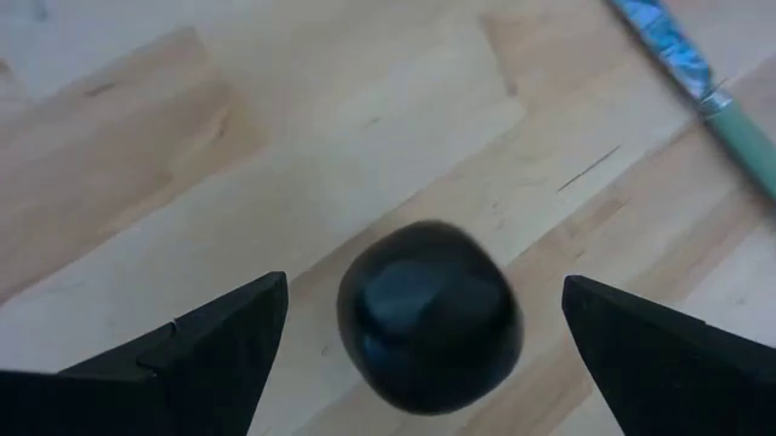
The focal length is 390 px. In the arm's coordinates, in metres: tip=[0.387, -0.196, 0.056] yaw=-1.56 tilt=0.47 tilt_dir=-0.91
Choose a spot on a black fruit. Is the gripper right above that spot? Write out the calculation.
Black fruit: pixel (429, 316)
Where the gripper would land: (427, 290)
Gap right in the image ≈ -0.003 m
Gap up in the image ≈ -0.005 m
Image right, in the arm's axes = (cos(yaw), sin(yaw)) = (cos(-1.56), sin(-1.56)) = (0.011, -1.000)
Image up, in the arm's axes = (-sin(yaw), cos(yaw)) = (1.000, 0.011)
Move = gap right * image right + gap up * image up = -0.003 * (0.011, -1.000) + (-0.005) * (1.000, 0.011) = (-0.005, 0.003) m
New position = tip + move = (0.387, -0.196) + (-0.005, 0.003) = (0.382, -0.193) m
Length of the move = sqrt((-0.005)^2 + 0.003^2) = 0.006 m
Lined up (within 0.02 m)? 0.006 < 0.02, so yes
